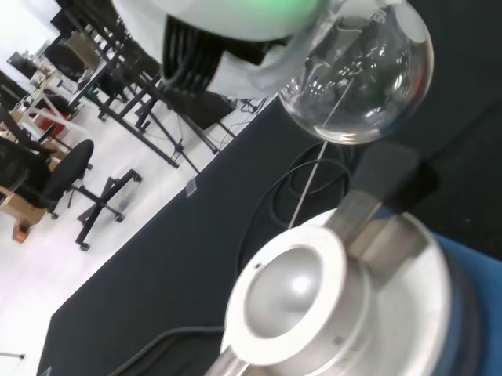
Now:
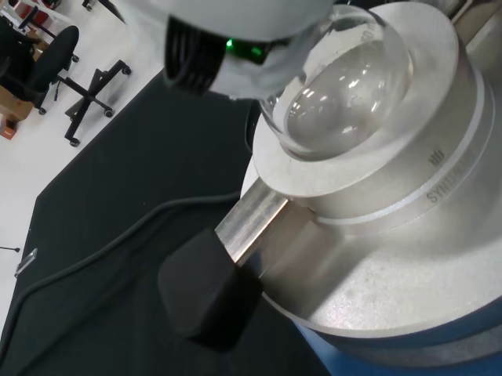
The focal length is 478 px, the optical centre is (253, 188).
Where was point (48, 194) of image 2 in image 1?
[63, 313]
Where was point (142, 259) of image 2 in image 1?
out of view
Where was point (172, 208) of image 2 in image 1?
[174, 333]
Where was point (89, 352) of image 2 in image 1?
out of view
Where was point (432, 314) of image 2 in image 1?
out of view
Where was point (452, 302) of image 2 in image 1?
out of view
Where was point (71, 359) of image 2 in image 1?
out of view
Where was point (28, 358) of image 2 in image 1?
out of view
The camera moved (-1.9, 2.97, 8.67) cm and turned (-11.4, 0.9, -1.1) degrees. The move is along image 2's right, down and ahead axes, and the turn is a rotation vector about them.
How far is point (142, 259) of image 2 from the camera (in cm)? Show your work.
Match in image 1: out of view, so can't triangulate
Depth by eye ≈ 42.6 cm
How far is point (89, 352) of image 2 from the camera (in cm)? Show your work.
Match in image 1: out of view, so can't triangulate
Depth by eye ≈ 40.3 cm
